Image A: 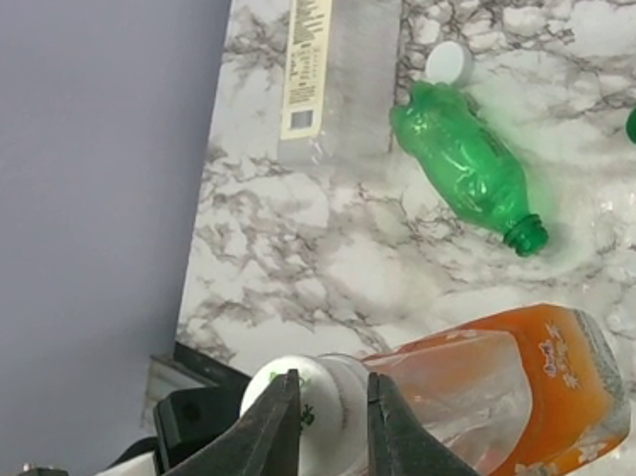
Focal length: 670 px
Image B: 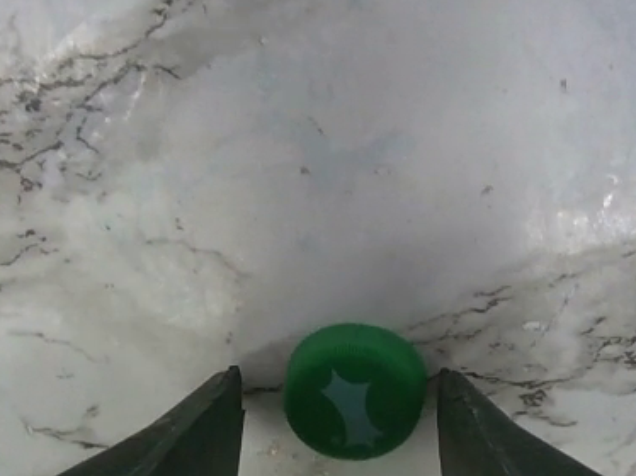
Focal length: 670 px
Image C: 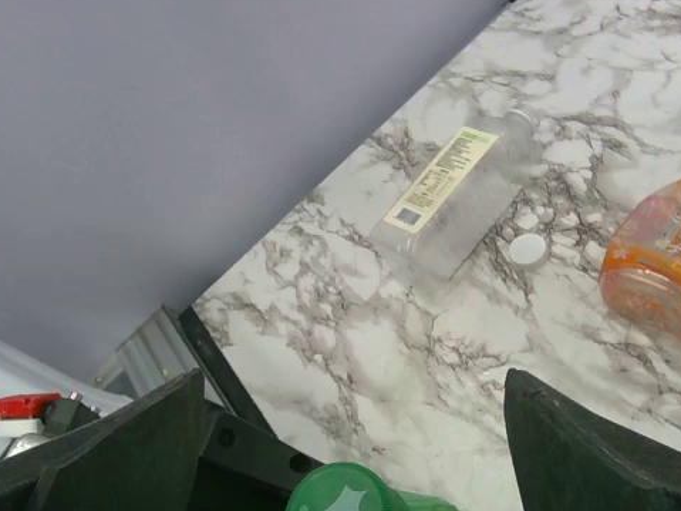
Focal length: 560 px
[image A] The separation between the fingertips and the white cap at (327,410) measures 0.7 centimeters.
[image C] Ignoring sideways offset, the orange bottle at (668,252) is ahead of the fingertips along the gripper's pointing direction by 25.8 centimeters.
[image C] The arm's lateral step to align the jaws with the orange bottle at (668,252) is 25.6 centimeters to the right.
